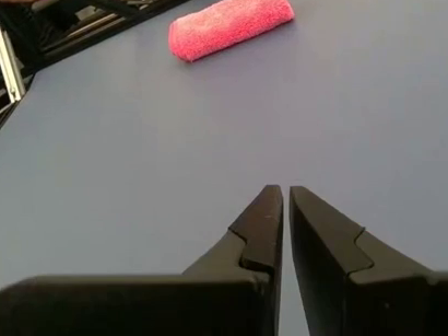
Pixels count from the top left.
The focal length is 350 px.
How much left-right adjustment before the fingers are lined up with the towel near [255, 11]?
I'd say 2 millimeters left.
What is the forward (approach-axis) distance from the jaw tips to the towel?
388 millimeters ahead.
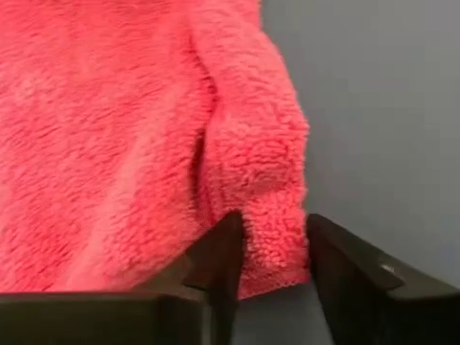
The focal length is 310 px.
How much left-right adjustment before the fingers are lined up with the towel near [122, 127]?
I'd say 59 millimeters left.
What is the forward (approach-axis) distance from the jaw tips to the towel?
27 millimeters ahead.
